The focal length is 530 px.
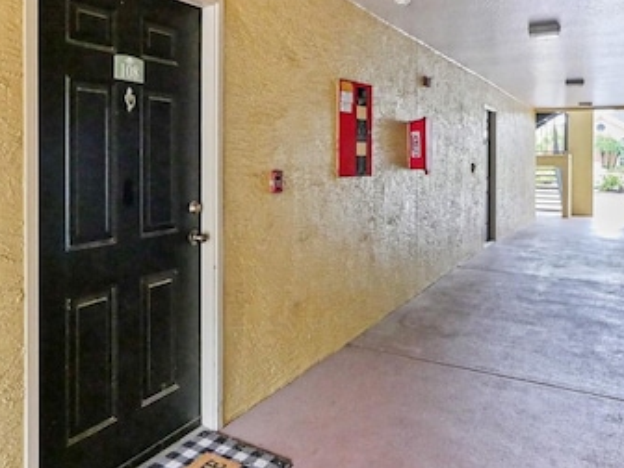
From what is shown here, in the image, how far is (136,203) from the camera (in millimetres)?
2063

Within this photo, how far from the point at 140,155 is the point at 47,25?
1.84 feet

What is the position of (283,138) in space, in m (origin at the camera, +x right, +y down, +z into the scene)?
(-0.15, -0.51, 2.73)

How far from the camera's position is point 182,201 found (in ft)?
7.48

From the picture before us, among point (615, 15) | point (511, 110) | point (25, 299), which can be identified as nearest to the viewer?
point (25, 299)

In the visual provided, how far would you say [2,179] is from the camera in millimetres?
1520

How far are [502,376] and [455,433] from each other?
0.77 metres

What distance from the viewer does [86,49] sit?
181 cm

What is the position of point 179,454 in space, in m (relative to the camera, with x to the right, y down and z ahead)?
(-0.56, 0.92, 2.25)

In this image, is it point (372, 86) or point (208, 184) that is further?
point (372, 86)

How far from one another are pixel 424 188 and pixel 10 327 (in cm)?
375

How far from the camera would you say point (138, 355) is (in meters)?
2.13

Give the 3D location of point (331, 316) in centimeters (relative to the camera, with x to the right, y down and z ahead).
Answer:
(12, 51, 335)

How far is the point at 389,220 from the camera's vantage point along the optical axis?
4.07 m

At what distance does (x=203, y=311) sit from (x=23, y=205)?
3.31 feet

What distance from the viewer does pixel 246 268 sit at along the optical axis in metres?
2.56

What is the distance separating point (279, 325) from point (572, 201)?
10.5 meters

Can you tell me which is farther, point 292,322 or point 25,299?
point 292,322

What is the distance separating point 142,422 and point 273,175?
127cm

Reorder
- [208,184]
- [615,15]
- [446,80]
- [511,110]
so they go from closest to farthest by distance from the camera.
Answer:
[208,184] → [615,15] → [446,80] → [511,110]

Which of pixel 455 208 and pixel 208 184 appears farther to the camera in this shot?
pixel 455 208

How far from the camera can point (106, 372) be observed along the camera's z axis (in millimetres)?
2002

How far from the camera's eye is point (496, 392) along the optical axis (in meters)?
2.87
